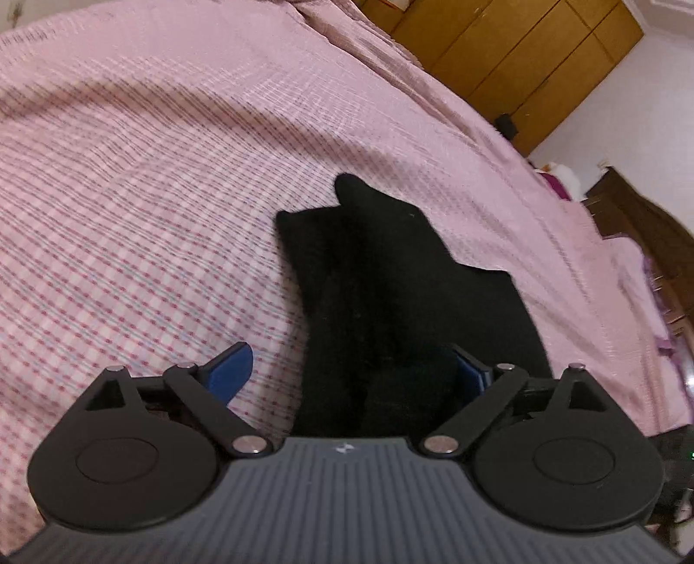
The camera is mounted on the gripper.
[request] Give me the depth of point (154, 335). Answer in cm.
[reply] 12.1
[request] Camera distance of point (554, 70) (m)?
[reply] 2.009
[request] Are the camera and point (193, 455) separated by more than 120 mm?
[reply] No.
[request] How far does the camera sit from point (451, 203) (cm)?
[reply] 38.6
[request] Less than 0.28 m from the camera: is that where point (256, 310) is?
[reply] Yes.
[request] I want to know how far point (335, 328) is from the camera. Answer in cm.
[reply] 16.0
